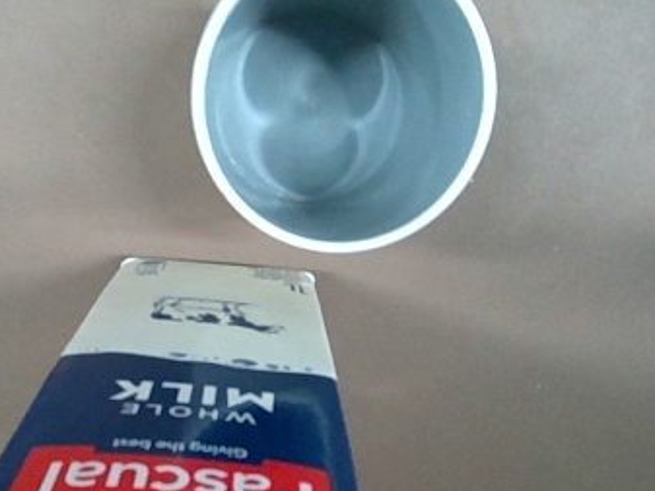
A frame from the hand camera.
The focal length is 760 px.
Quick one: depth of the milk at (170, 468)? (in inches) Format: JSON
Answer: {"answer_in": 5.0}
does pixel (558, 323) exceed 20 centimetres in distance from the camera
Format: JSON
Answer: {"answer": true}
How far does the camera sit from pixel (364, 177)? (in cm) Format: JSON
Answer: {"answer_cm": 30.7}
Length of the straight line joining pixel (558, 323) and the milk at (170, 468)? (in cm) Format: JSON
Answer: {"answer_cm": 23.5}
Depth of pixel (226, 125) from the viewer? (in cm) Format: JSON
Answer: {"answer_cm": 28.9}
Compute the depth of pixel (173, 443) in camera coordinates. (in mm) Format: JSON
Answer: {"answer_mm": 136}
